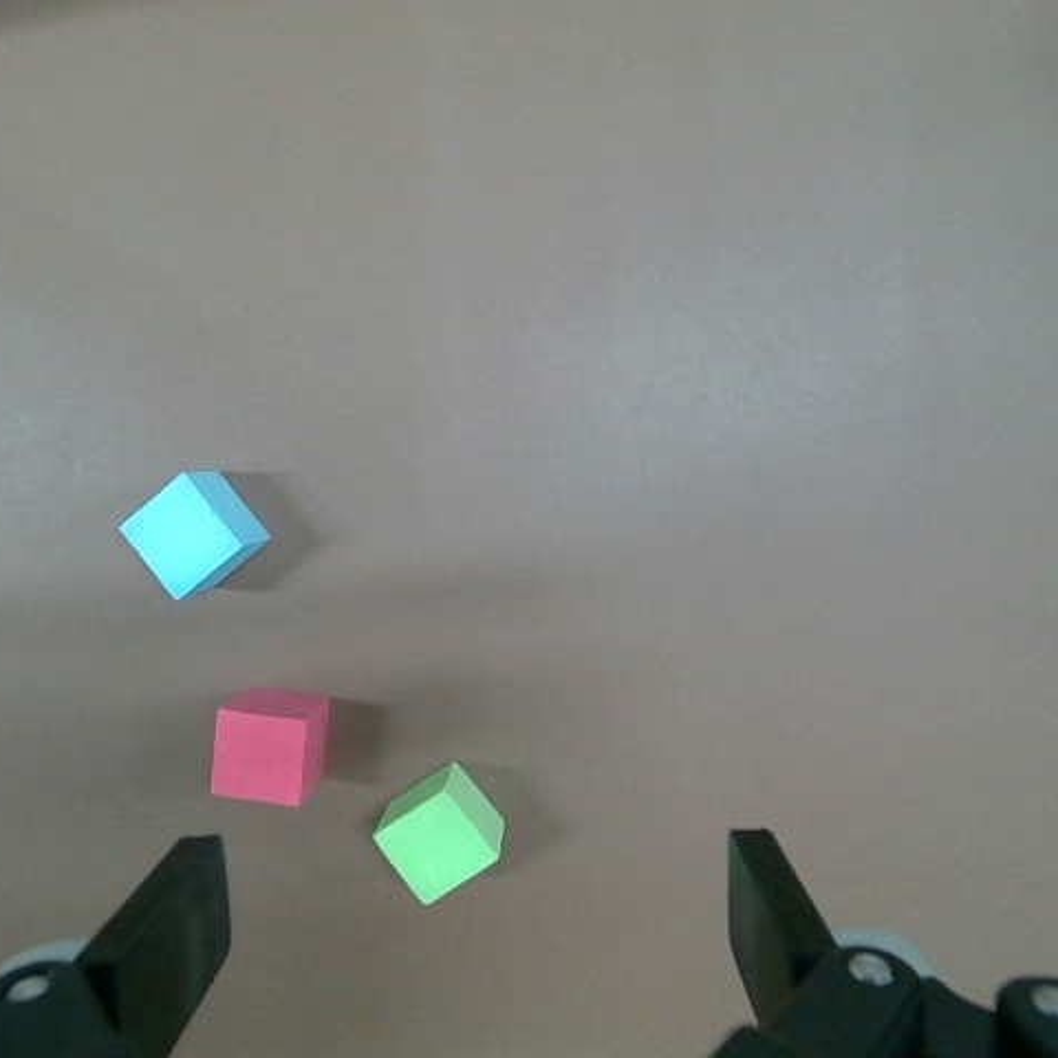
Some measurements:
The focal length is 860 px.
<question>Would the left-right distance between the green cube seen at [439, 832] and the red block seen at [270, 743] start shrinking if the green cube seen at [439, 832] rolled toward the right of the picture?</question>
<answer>No.</answer>
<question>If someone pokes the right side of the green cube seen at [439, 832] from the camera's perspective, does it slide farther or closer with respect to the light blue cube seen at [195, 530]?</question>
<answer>Closer.</answer>
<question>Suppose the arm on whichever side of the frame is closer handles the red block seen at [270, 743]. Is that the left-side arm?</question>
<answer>Yes.</answer>
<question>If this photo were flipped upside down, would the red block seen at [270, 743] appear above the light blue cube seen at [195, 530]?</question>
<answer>Yes.</answer>
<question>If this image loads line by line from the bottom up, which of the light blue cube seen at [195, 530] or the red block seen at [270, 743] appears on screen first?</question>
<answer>The red block.</answer>
